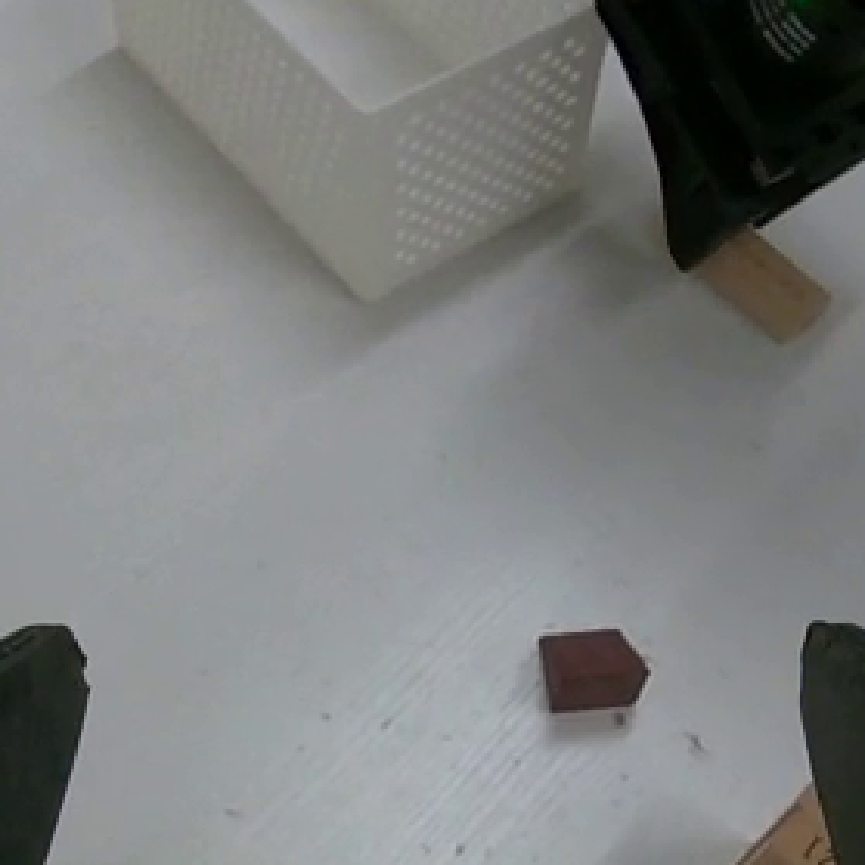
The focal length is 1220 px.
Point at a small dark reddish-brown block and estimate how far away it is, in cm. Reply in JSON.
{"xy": [590, 671], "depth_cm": 39.8}
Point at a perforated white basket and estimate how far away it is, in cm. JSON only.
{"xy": [379, 38], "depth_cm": 57.5}
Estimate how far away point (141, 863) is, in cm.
37.5
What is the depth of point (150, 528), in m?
0.435
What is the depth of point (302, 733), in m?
0.401
